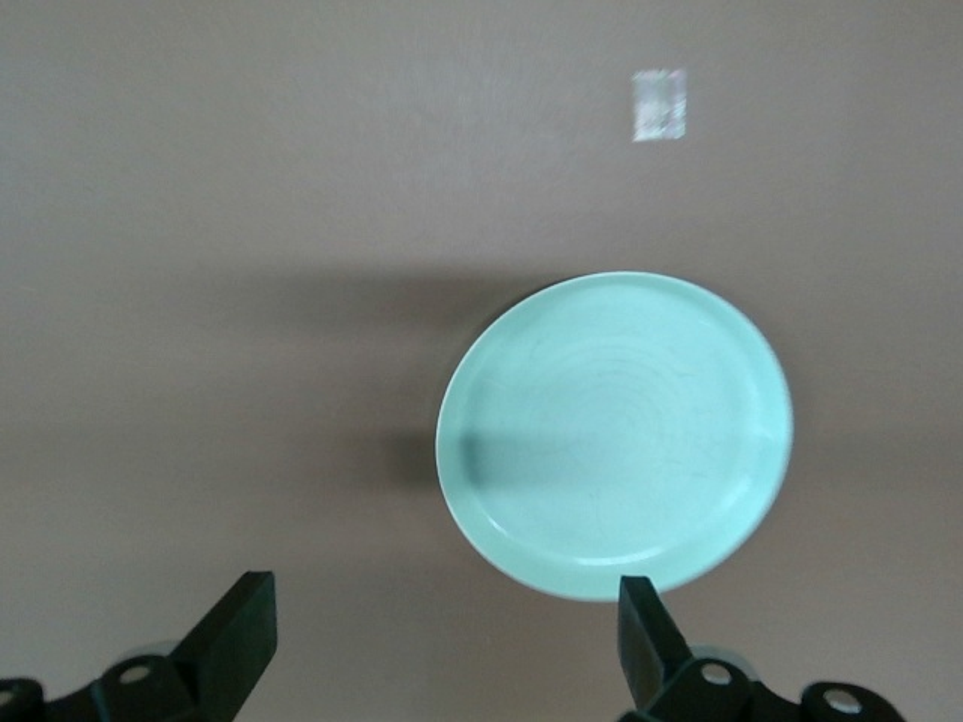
The pale green plate appears at a camera distance of 0.322 m.
In reality, the pale green plate is 0.187 m wide.
